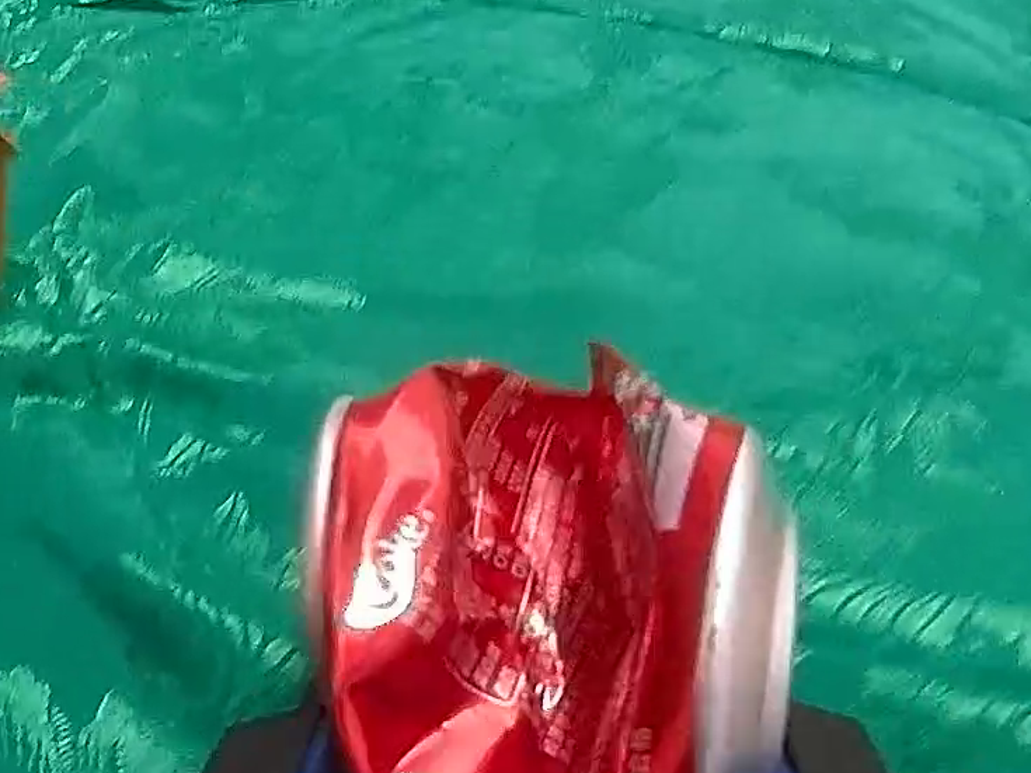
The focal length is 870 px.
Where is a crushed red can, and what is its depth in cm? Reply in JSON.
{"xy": [551, 588], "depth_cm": 9.5}
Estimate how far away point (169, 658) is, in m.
0.136
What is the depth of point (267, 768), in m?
0.084
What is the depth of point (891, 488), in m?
0.159
